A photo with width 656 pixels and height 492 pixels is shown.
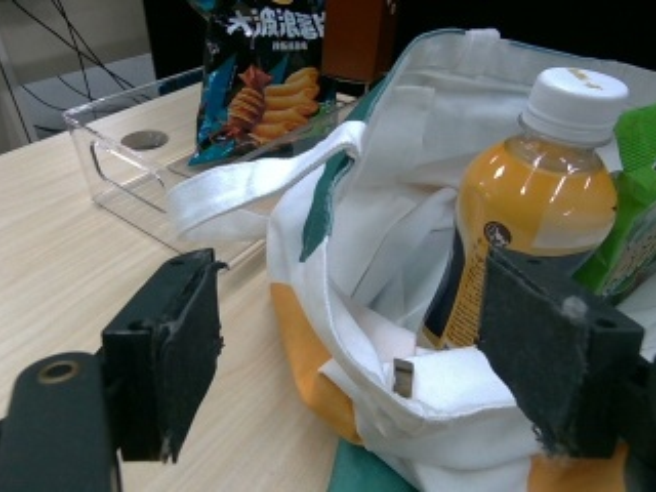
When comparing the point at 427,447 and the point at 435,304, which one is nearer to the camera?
the point at 427,447

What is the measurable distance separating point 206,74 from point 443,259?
0.24 meters

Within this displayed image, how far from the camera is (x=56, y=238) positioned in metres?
0.33

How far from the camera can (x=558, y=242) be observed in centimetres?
16.8

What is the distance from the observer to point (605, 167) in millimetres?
179

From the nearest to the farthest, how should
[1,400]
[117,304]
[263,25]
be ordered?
[1,400] → [117,304] → [263,25]

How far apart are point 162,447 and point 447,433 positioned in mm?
135

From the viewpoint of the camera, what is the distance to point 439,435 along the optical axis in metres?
0.17

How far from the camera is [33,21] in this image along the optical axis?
4.378 feet

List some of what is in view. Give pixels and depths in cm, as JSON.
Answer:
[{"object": "white cap", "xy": [589, 97], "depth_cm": 14.8}]

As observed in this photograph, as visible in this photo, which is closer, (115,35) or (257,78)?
(257,78)

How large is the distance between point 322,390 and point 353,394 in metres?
0.02

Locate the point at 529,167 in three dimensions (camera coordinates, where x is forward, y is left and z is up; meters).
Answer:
(0.168, -0.075, 0.030)

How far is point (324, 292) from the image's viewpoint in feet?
0.50

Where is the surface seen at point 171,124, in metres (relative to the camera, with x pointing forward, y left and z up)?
(0.502, 0.179, 0.139)

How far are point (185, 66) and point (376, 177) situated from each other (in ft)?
4.25

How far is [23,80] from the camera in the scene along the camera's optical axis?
1391mm

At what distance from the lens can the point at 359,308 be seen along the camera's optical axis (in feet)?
0.80
